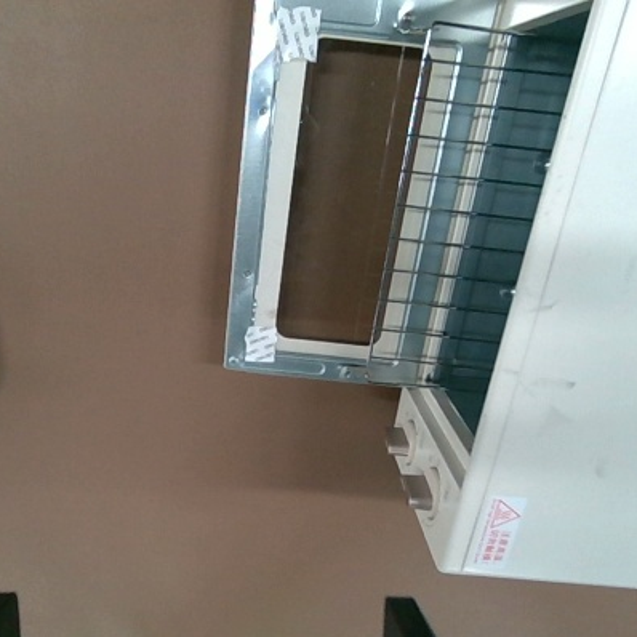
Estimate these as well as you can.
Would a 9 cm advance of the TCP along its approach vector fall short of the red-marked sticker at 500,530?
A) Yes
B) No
A)
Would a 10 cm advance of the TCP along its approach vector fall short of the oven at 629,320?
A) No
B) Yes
B)
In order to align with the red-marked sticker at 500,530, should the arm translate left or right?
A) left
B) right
B)
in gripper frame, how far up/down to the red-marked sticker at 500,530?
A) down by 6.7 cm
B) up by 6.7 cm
A)
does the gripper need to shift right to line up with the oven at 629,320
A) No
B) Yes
B)
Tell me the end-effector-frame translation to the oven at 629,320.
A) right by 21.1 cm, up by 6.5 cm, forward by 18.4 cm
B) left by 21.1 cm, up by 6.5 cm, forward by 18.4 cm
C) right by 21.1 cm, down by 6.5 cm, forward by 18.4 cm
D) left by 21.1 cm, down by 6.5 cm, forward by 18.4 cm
A)
